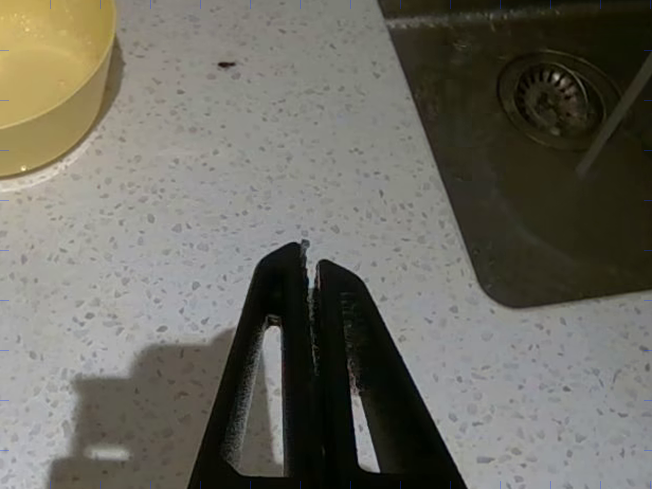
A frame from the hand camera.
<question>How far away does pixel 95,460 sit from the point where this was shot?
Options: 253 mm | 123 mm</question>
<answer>253 mm</answer>
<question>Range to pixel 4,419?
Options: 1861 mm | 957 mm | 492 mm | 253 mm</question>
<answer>253 mm</answer>
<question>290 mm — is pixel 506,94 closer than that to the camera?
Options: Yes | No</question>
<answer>No</answer>
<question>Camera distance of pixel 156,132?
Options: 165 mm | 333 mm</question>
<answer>333 mm</answer>
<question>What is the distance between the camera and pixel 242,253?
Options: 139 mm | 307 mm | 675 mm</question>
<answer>307 mm</answer>
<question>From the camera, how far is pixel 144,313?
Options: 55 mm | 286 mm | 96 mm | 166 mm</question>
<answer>286 mm</answer>
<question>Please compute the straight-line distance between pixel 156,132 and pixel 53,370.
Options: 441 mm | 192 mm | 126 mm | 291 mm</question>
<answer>126 mm</answer>
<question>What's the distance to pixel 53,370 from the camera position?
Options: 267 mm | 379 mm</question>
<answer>267 mm</answer>
